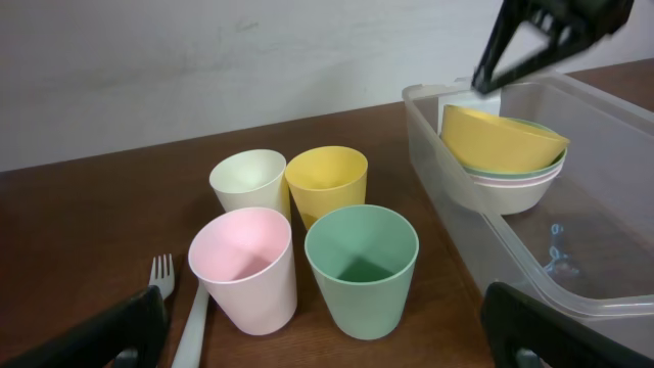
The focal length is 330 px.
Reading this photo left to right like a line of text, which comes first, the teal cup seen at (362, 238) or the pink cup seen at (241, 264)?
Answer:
the pink cup
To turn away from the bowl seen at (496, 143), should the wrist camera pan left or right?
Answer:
left
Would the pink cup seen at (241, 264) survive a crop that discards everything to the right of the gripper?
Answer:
yes
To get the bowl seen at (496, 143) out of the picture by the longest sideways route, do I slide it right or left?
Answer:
left
